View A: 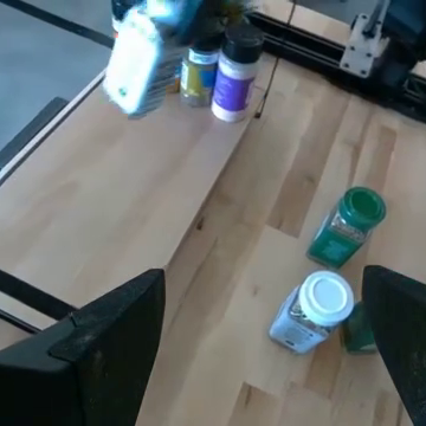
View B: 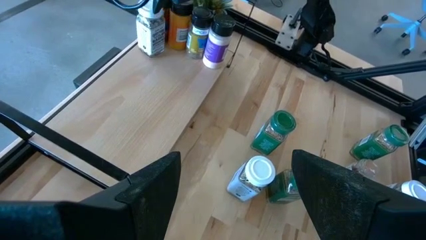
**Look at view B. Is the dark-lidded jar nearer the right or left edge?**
right

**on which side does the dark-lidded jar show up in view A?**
right

